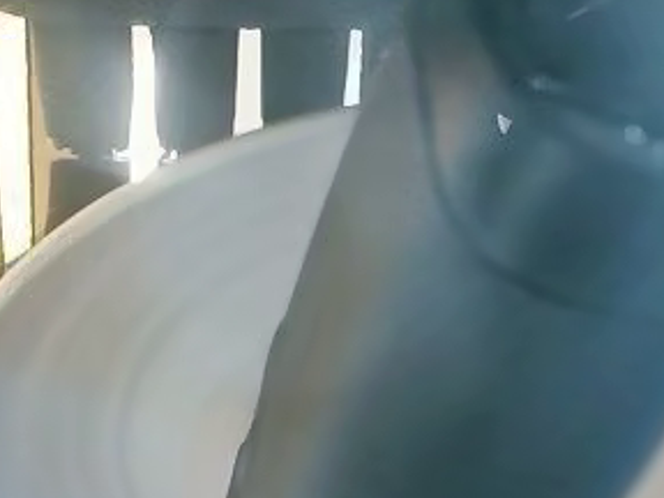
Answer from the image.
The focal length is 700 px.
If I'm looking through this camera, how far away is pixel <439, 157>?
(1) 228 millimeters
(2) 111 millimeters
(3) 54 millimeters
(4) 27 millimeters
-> 3
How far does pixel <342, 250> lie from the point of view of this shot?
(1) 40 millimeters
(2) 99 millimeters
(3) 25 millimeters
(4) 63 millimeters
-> 4
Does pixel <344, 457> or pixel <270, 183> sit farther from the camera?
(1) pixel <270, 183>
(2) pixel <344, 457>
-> 1
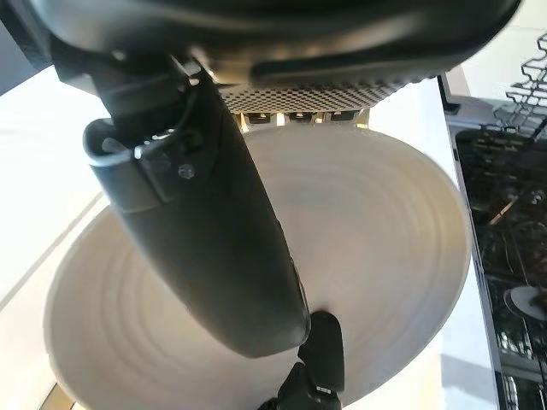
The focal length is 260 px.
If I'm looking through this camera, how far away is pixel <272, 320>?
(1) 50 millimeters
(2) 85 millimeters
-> 2
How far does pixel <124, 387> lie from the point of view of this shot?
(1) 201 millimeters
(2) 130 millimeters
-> 2
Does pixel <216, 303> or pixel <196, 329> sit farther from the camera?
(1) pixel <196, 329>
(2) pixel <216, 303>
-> 1
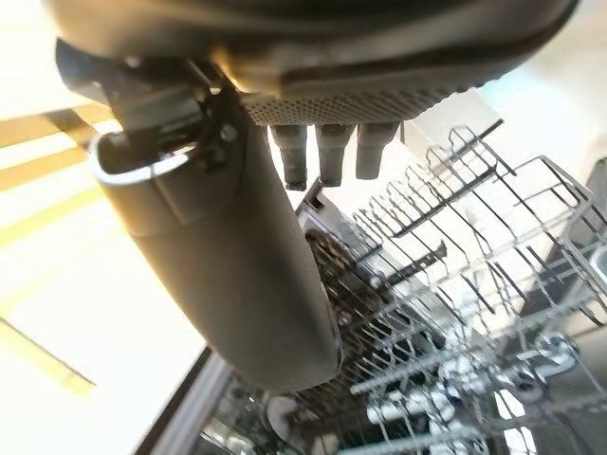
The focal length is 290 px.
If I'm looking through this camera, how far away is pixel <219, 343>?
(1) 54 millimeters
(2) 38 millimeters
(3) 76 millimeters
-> 3
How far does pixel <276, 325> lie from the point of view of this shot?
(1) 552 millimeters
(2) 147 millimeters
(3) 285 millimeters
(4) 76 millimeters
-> 4
